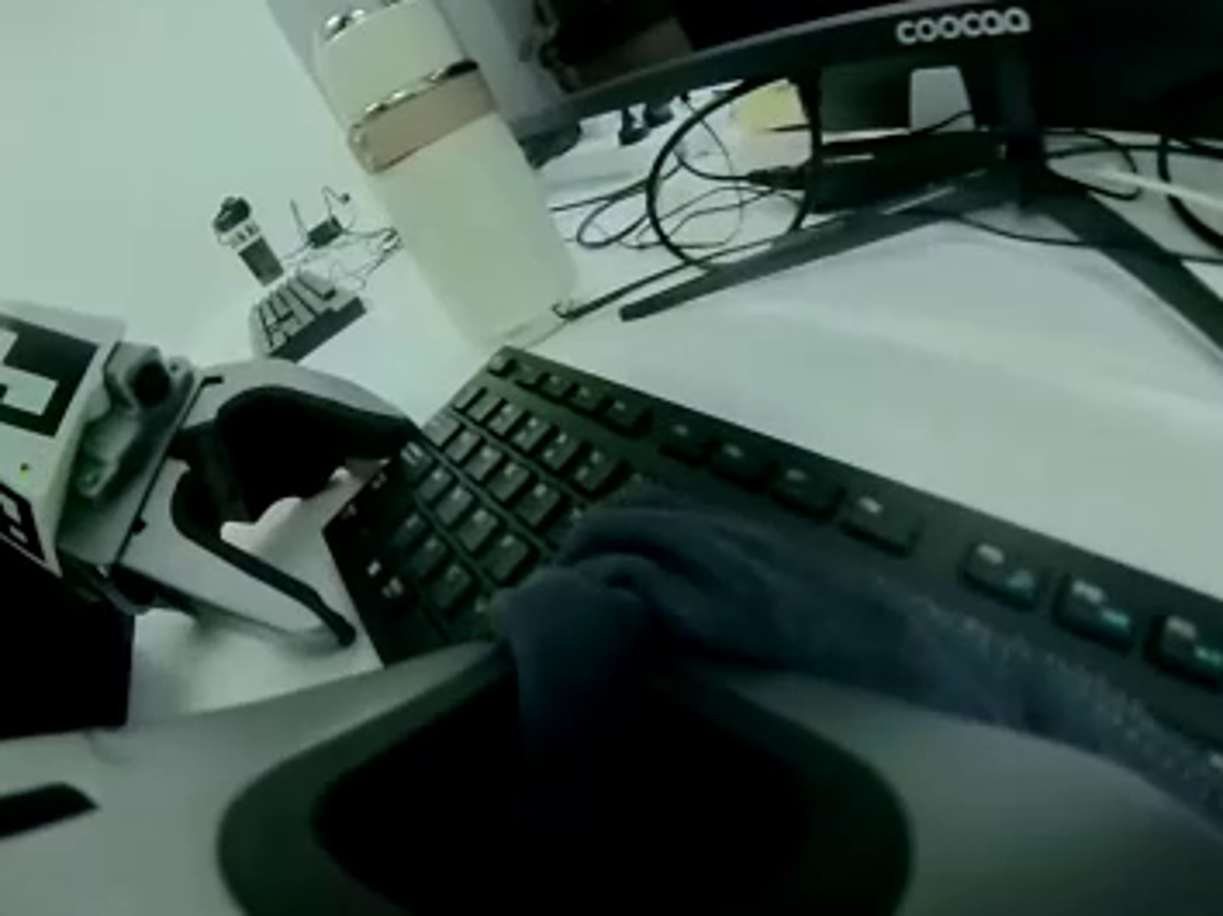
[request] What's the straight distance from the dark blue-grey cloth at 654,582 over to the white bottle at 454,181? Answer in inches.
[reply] Close to 8.9 inches.
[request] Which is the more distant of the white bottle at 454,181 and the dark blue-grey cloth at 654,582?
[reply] The white bottle.
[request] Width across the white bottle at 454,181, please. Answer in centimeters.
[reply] Somewhere near 7.8 centimeters.
